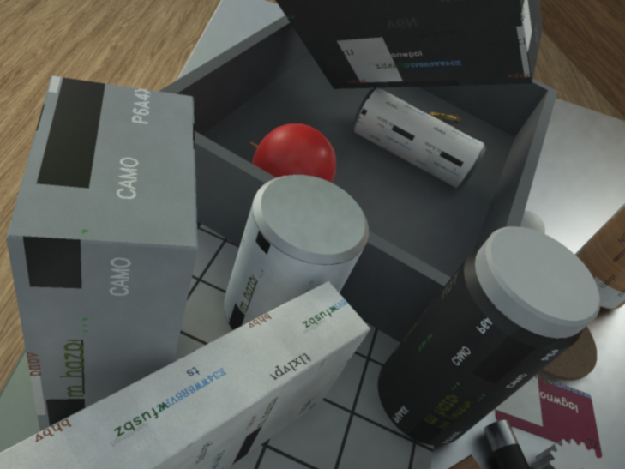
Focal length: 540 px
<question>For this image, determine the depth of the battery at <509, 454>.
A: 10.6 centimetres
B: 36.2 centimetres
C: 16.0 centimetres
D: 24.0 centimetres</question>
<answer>B</answer>
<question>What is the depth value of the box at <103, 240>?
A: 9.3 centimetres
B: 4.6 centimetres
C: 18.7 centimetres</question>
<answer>C</answer>
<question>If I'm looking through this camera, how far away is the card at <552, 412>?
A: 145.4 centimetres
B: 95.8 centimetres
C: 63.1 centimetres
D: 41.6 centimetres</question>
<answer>D</answer>
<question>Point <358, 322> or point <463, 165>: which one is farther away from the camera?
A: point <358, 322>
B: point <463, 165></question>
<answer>B</answer>
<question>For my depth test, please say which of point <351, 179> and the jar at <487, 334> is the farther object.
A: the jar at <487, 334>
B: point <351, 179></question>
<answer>B</answer>
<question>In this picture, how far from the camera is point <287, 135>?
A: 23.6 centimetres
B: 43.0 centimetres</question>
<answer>B</answer>
